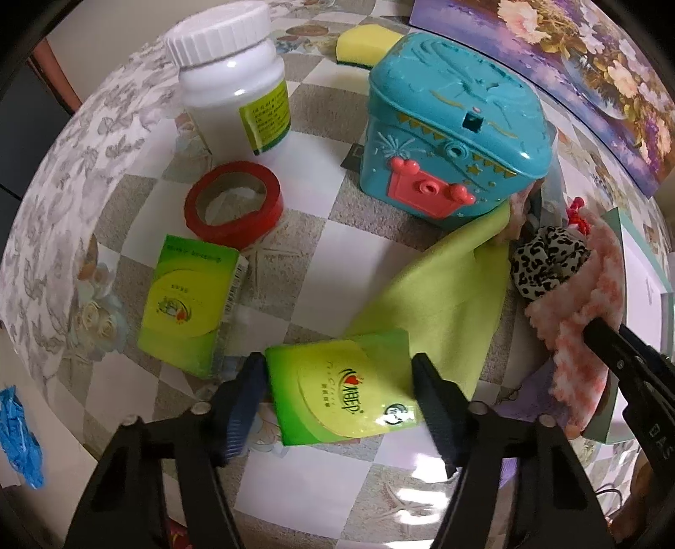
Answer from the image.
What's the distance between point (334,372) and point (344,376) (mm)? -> Around 4 mm.
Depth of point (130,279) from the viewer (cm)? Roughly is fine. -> Around 13 cm.
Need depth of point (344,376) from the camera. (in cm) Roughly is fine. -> Around 10 cm.
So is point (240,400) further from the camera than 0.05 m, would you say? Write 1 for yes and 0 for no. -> 1
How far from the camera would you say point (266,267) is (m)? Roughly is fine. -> Around 0.14 m.
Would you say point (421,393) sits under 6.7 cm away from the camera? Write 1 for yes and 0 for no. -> 0
